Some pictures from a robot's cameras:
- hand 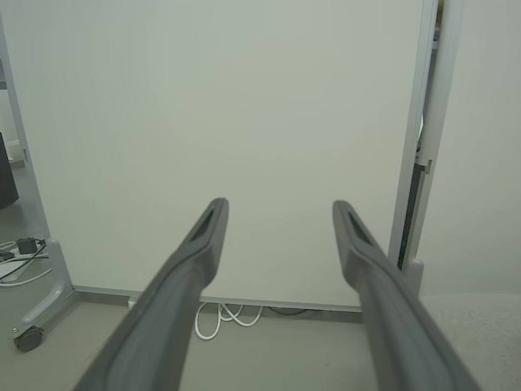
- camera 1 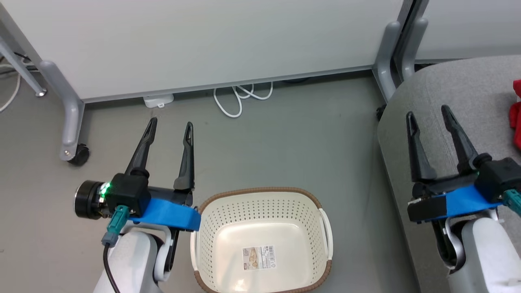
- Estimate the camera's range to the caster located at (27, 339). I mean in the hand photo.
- 72.4 cm
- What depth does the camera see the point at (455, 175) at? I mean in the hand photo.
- 57.0 cm
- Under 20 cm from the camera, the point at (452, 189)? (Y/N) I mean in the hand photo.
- N
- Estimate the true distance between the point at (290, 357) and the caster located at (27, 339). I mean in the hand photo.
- 70.0 cm
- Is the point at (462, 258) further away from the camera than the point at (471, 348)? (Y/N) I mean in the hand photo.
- Y
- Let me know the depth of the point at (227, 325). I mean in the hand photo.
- 79.5 cm
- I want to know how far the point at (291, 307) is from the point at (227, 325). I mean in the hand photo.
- 19.8 cm
